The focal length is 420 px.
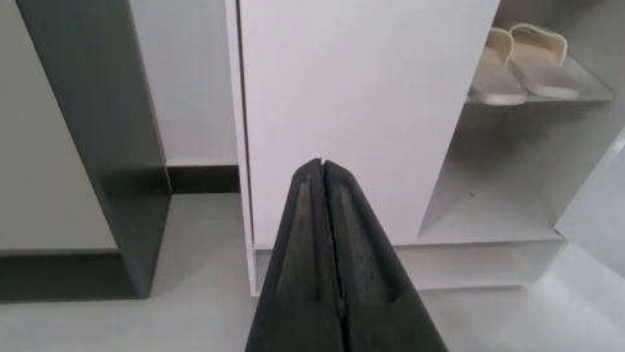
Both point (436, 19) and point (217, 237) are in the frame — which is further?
point (217, 237)

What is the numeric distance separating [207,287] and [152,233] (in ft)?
0.417

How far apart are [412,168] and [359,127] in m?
0.094

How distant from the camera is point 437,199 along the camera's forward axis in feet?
2.207

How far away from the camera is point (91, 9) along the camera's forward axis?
47.0 cm

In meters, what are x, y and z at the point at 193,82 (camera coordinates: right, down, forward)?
(-0.195, -0.152, 0.686)

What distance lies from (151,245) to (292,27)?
1.497 feet

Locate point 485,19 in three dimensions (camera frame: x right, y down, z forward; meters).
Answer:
(0.153, -0.139, 0.394)

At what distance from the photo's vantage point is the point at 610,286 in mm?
734

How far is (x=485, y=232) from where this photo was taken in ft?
2.087

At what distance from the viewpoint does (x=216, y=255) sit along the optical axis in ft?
2.372

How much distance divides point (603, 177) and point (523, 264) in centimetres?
20.3

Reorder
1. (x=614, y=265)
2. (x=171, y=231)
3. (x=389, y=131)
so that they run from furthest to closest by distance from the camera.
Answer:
(x=171, y=231)
(x=614, y=265)
(x=389, y=131)

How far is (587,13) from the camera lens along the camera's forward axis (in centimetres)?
58.6

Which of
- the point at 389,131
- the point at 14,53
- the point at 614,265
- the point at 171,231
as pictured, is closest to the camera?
the point at 14,53

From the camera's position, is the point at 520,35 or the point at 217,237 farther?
the point at 217,237

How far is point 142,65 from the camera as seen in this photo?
650mm

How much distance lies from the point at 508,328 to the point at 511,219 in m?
0.173

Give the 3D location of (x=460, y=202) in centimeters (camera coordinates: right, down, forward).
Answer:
(22.8, 4.2, 67.2)

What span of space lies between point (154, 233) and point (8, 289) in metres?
0.224

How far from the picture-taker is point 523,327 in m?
0.675

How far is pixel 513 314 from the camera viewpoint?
68.9cm

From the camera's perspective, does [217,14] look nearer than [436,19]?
No
